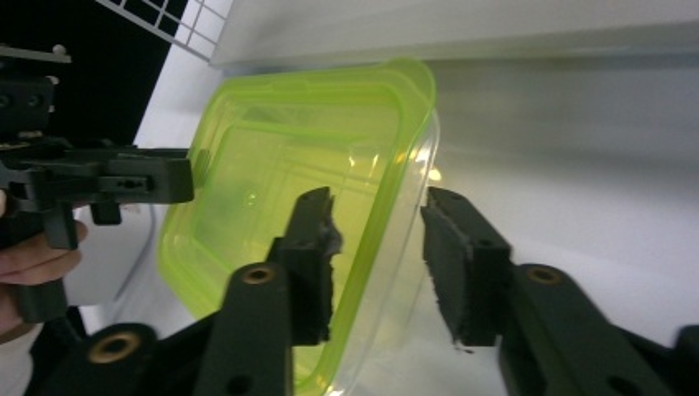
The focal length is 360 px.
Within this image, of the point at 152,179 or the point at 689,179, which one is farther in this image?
the point at 152,179

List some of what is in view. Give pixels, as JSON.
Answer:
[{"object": "box", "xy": [272, 165]}]

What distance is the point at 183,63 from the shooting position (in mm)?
416

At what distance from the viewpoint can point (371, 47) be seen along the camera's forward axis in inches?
6.91

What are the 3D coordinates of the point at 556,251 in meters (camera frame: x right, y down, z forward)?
(0.066, 0.017, 0.112)

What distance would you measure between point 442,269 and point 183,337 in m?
0.06

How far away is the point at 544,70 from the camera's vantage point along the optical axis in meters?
0.13

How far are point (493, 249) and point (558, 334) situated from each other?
2.0 centimetres

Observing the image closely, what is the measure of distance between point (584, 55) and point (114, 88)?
0.61 meters

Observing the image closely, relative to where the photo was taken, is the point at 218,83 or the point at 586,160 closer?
the point at 586,160

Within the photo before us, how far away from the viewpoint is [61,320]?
0.40 m

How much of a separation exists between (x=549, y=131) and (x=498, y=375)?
3.22 inches

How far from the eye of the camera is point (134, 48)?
0.52 m

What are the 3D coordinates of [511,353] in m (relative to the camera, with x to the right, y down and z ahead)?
(0.033, 0.031, 0.071)

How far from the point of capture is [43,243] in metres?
0.21

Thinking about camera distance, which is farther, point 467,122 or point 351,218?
point 351,218

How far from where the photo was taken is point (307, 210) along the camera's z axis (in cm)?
9.4

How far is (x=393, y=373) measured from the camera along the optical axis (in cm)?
13.9
